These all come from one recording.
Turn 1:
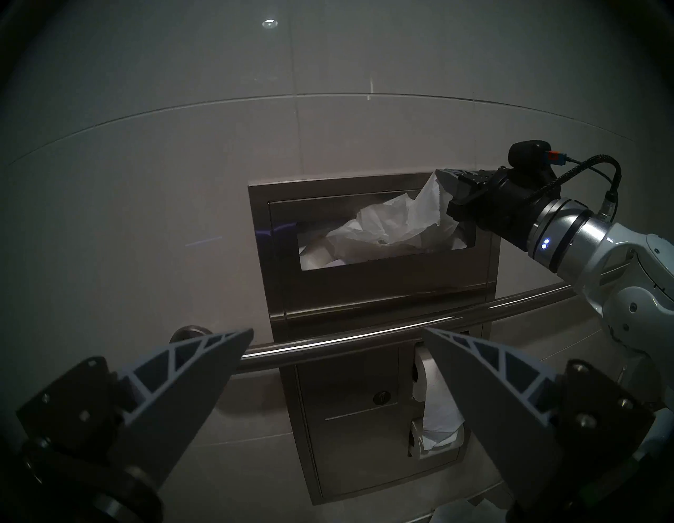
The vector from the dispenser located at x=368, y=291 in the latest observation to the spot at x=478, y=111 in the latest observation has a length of 0.364 metres.
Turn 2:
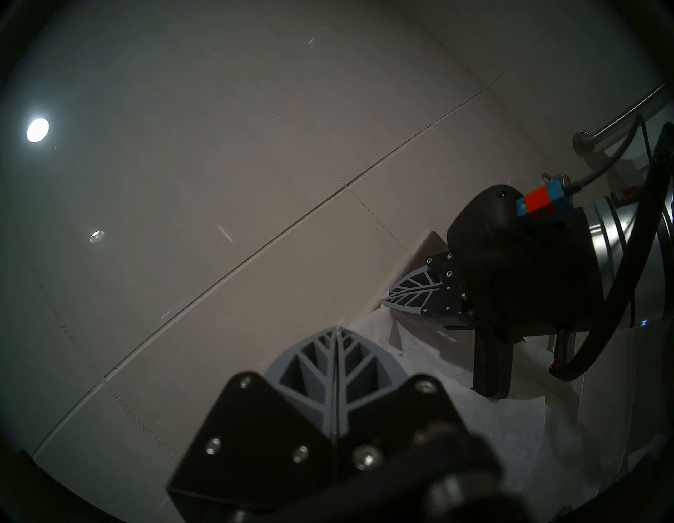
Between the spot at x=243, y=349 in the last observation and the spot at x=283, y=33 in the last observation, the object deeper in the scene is the spot at x=283, y=33 in the last observation.
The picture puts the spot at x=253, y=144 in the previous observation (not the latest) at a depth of 0.345 metres.
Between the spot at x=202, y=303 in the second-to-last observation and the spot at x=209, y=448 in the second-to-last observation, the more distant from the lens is the spot at x=209, y=448 in the second-to-last observation.
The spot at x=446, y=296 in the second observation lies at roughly 0.180 metres from the camera.
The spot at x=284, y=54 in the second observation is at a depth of 0.359 metres.
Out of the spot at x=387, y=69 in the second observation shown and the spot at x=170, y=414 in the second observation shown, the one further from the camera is the spot at x=387, y=69 in the second observation shown.
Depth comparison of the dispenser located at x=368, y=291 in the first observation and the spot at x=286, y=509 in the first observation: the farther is the spot at x=286, y=509 in the first observation.
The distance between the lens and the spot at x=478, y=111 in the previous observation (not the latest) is 0.396 metres.
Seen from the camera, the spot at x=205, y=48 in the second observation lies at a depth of 0.296 metres.
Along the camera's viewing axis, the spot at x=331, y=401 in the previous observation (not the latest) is 0.473 metres out.
